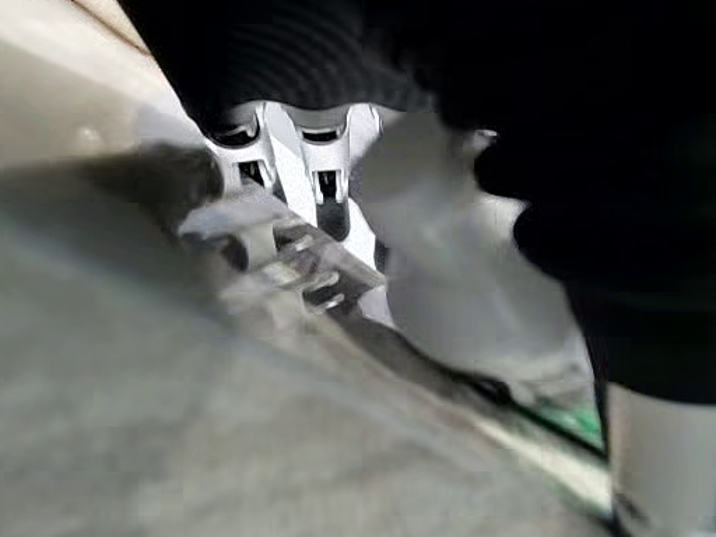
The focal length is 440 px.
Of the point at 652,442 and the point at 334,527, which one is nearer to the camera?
the point at 652,442

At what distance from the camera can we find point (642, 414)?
0.074 m

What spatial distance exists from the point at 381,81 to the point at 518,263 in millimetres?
41

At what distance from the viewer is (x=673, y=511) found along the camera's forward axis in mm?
85

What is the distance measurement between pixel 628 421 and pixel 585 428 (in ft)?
0.149

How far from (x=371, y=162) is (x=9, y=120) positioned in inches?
4.63

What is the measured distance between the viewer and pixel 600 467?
120mm

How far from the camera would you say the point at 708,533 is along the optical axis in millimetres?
88

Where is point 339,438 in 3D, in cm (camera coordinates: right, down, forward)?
(-0.5, 4.8, 12.0)

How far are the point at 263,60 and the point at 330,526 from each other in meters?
0.098

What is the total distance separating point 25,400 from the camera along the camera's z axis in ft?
0.271

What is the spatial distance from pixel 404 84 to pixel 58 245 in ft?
0.302

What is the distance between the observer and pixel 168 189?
0.160m

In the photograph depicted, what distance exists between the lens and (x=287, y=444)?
0.105 m

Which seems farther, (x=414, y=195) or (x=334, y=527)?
(x=334, y=527)

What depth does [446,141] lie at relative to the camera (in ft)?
0.240

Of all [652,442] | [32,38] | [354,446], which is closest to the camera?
[652,442]

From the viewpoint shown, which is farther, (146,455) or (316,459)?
(316,459)

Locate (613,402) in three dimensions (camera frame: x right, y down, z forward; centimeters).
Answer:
(4.7, 2.5, 7.9)

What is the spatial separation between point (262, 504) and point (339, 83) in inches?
3.35

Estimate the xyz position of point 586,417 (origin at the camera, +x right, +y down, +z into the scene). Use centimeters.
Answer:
(6.1, 4.0, 11.3)

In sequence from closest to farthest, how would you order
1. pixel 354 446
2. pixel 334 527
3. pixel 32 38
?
pixel 334 527
pixel 354 446
pixel 32 38

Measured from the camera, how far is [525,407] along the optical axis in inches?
4.52
